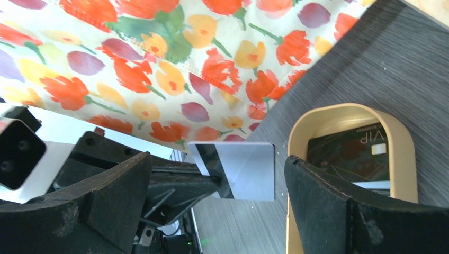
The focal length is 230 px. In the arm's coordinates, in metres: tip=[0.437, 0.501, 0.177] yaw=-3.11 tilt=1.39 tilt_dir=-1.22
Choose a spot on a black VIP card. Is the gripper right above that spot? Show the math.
Black VIP card: pixel (348, 153)
Spot straight below the gripper: (217, 157)
Error right in the image ≈ 0.011 m
Error up in the image ≈ 0.016 m
Image right, in the arm's axes = (cos(yaw), sin(yaw)) = (cos(-3.11), sin(-3.11)) = (-1.000, -0.032)
Image up, in the arm's axes = (-sin(yaw), cos(yaw)) = (0.032, -1.000)
Move = error right × image right + error up × image up = 0.011 × (-1.000, -0.032) + 0.016 × (0.032, -1.000) = (-0.010, -0.016) m
New position = tip + move = (0.437, 0.501) + (-0.010, -0.016) = (0.427, 0.485) m
Length of the move = √((-0.010)² + (-0.016)²) = 0.019 m
Lined up (within 0.02 m)? 0.019 < 0.02, so yes
